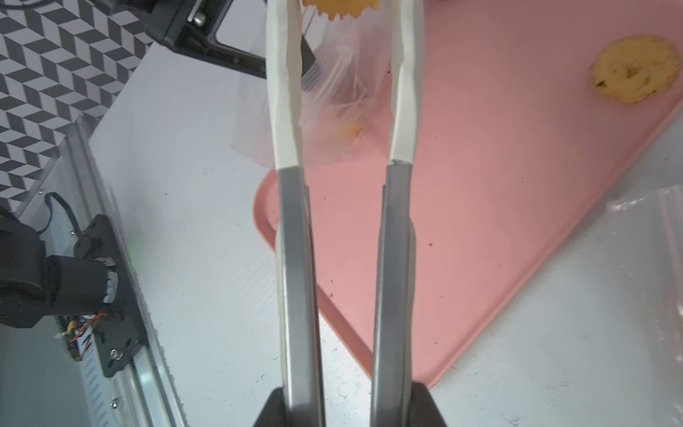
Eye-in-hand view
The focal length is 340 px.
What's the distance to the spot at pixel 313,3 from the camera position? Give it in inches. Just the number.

4

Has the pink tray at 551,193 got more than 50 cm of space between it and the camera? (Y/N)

N

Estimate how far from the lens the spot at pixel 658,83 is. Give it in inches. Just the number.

8

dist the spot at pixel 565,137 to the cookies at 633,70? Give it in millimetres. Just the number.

51

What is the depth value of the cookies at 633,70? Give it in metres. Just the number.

0.22

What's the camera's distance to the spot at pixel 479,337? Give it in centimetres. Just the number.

22

